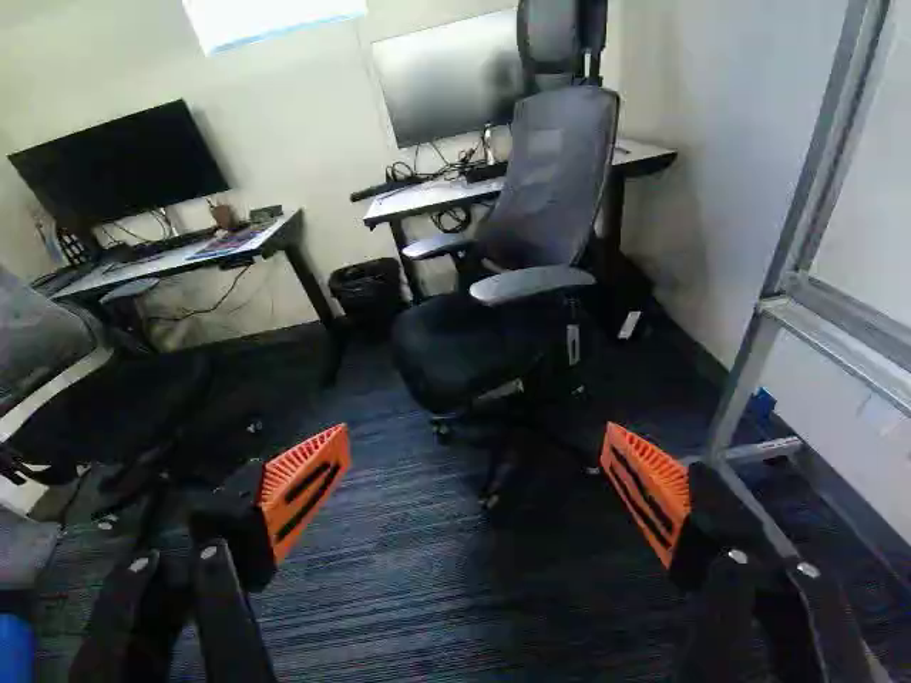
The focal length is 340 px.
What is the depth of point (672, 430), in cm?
121.4
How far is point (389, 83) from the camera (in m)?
1.345
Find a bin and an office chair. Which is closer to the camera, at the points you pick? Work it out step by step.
Bin: at (367, 292), depth ≈ 183.8 cm
Office chair: at (534, 244), depth ≈ 87.0 cm
Compare the depths: 87.0 < 183.8
Closer to the camera: office chair
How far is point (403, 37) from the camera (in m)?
1.259
